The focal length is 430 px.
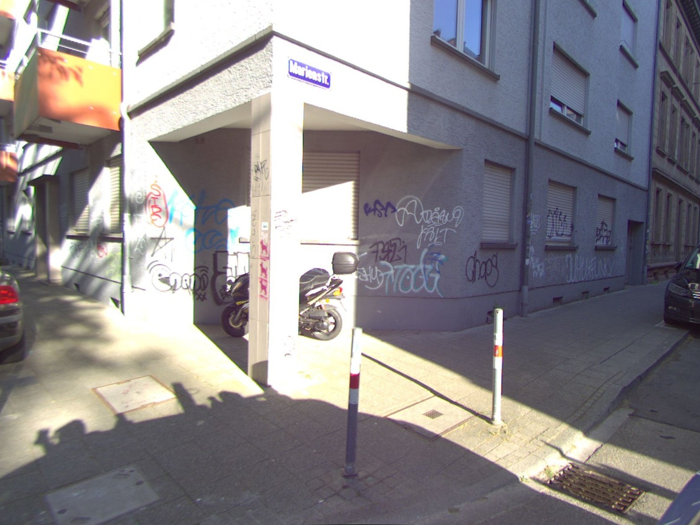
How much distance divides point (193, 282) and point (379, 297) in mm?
2929

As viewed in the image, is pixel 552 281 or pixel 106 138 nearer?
pixel 106 138

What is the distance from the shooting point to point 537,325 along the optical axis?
7.35m

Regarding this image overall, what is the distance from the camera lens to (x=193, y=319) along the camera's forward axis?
22.8 ft

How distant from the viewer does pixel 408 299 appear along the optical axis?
6.86 metres

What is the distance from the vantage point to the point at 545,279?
910cm

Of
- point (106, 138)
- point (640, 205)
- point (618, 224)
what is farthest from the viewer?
point (640, 205)

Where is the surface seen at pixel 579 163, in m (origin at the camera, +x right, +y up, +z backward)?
(5.41, 2.25, -10.07)

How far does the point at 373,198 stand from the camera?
6768mm

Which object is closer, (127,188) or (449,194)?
(449,194)

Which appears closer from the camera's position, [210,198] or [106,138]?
[210,198]

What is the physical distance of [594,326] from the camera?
7.39 m

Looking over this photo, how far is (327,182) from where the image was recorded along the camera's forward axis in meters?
6.87

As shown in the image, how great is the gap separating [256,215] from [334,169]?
8.80ft

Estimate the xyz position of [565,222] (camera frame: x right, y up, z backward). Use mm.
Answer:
(5074, 909, -10032)

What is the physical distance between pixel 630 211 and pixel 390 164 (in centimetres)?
1054

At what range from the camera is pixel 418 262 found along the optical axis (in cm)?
682

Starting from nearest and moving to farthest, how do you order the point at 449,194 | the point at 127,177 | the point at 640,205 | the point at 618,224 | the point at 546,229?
the point at 449,194 → the point at 127,177 → the point at 546,229 → the point at 618,224 → the point at 640,205

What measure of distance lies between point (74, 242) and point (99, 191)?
2.36 m

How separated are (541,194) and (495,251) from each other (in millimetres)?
2189

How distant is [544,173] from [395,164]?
12.7 ft

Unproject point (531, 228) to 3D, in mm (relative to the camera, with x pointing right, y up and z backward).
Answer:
(3516, 633, -8275)

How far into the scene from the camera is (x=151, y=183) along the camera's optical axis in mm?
6840
